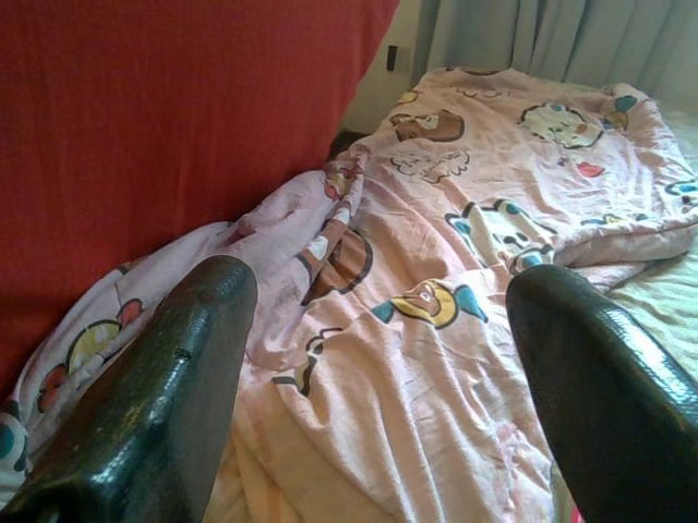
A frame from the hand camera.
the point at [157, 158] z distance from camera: 43 centimeters
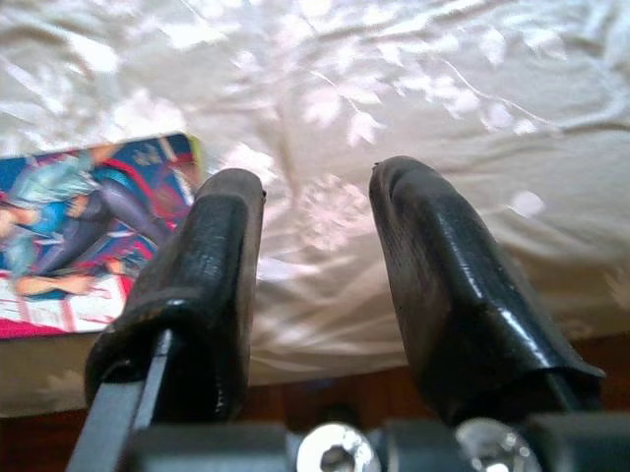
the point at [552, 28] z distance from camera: 33 centimeters
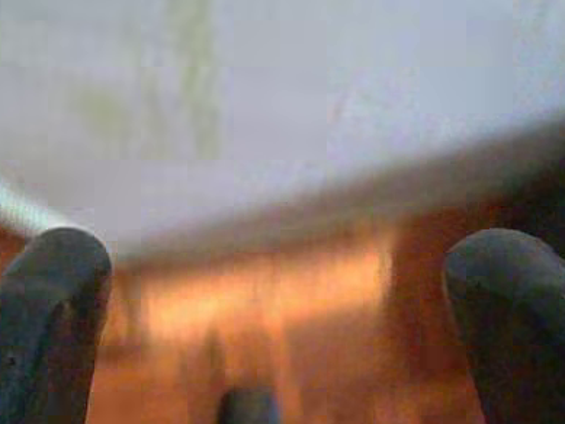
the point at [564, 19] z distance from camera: 25 centimeters
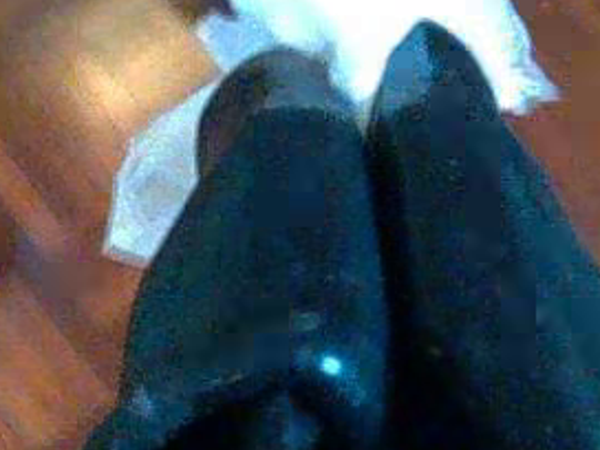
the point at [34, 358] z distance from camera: 67 centimeters
